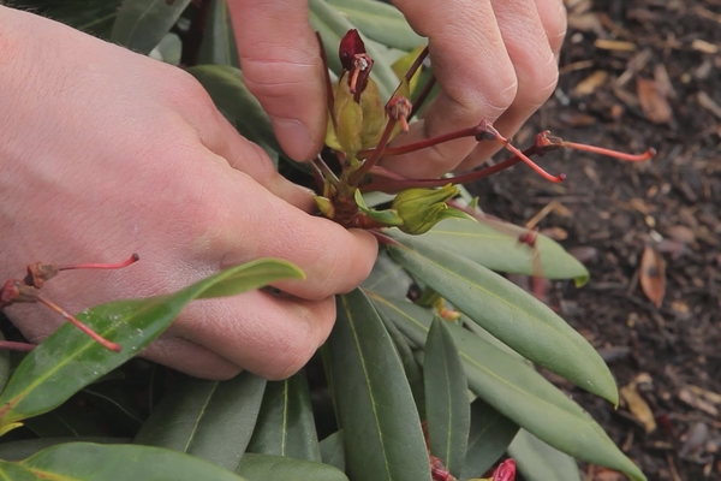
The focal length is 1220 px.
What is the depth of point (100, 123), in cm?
34.4
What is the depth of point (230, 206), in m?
0.349
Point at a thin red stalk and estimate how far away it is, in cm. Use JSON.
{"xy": [444, 180], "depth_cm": 37.4}
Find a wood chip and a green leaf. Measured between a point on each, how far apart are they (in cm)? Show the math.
Wood chip: pixel (653, 275), depth ≈ 68.9 cm
Green leaf: pixel (508, 314), depth ≈ 40.7 cm
Difference in the image plane ≈ 11.6 cm
Depth difference = 68.9 - 40.7 = 28.2 cm
Distance = √(difference in the image plane² + depth difference²) = √(11.6² + 28.2²) = 30.5 cm
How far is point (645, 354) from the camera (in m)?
0.652
